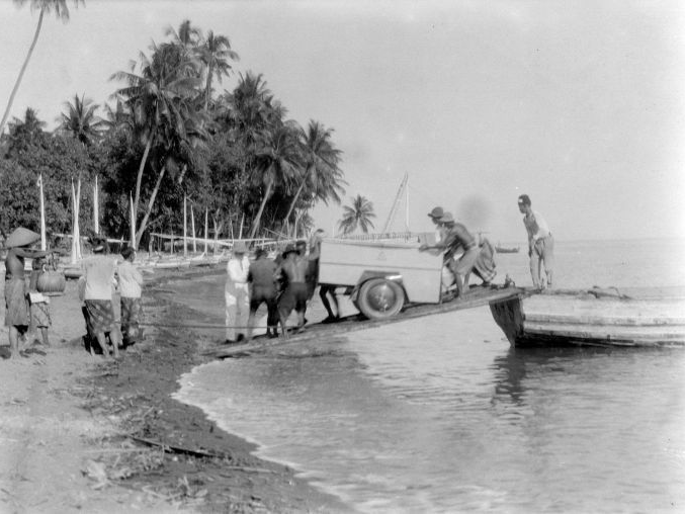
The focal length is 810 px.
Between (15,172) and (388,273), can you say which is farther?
(15,172)

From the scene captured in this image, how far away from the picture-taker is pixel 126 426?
7035 mm

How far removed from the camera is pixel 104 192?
47.7 meters

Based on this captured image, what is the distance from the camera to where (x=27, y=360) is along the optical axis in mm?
9085

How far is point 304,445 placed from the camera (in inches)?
293

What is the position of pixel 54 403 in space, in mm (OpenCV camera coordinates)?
(-2635, 1336, 7376)

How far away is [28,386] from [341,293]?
502cm

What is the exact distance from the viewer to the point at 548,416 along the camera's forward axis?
9027 mm

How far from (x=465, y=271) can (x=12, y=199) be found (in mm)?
32368

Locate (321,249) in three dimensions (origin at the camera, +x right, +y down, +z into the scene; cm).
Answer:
(-28, -10, 1066)

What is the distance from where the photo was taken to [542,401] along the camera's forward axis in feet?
33.0

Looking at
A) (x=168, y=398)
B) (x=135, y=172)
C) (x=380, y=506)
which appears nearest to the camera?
(x=380, y=506)

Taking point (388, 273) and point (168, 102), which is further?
point (168, 102)

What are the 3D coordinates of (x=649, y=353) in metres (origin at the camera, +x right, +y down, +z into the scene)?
(5.53, 1.74, 14.54)

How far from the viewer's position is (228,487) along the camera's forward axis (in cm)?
558

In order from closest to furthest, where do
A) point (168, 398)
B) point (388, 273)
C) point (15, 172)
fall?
point (168, 398) → point (388, 273) → point (15, 172)

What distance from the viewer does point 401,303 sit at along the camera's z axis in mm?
10756

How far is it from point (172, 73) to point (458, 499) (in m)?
38.9

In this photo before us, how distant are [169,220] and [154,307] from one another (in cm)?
3335

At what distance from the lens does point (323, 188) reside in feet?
212

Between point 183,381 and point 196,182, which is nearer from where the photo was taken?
point 183,381

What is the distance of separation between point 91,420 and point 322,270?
14.6 feet

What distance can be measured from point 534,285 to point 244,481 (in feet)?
25.2
